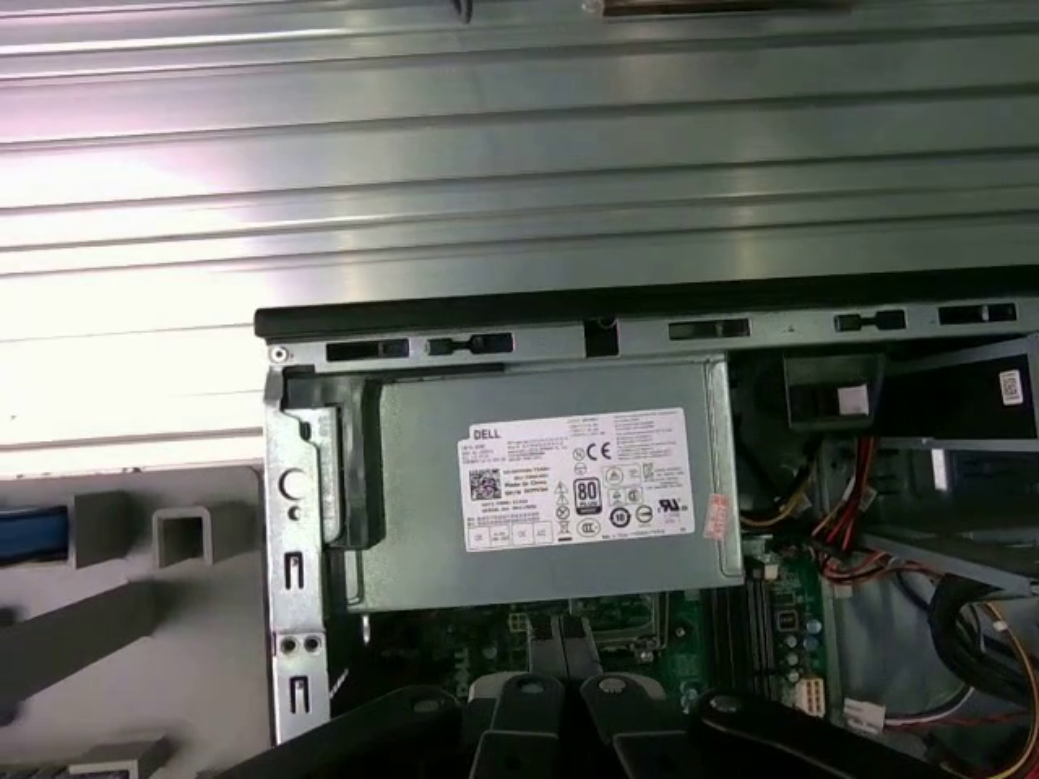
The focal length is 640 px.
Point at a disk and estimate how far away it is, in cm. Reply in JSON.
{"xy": [33, 533], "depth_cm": 30.4}
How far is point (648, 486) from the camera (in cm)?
21.6
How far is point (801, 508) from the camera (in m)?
0.36
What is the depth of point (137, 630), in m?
0.34
